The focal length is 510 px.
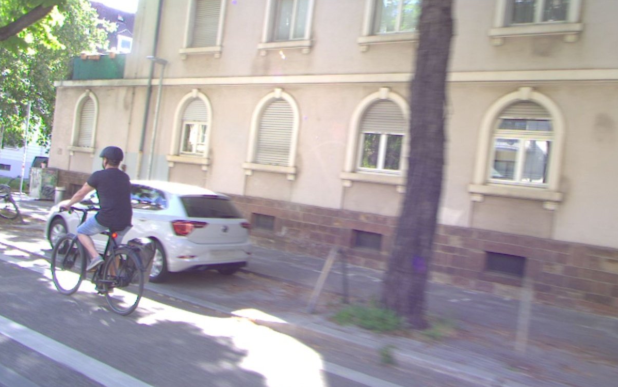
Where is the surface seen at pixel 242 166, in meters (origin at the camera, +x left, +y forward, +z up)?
(1.73, 13.59, 0.67)

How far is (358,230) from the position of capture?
11311mm

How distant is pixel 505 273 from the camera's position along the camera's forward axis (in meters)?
9.45

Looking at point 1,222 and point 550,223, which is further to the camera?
point 1,222

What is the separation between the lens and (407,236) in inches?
232

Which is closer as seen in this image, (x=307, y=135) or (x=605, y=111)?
(x=605, y=111)

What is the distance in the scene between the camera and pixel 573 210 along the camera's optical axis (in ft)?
28.7

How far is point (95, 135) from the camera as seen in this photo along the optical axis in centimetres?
1756

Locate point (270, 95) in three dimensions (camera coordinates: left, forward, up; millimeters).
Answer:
(958, 13160, 2399)

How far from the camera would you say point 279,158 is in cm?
1303

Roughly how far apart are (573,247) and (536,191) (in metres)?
1.21

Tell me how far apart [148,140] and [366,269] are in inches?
331

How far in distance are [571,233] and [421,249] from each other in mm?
4468

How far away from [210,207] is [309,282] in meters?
2.12

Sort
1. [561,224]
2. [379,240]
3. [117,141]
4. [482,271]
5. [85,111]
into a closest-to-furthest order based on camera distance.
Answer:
[561,224]
[482,271]
[379,240]
[117,141]
[85,111]

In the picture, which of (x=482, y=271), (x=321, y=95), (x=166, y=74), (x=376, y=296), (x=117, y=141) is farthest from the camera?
(x=117, y=141)

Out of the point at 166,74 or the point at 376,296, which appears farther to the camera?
the point at 166,74

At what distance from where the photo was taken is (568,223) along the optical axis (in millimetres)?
8796

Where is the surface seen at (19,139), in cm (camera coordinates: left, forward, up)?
(1507, 2828, 268)

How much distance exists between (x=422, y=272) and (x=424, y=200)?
809mm

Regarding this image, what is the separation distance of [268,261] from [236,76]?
5.46 meters

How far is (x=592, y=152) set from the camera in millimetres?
8644

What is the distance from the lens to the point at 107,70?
694 inches
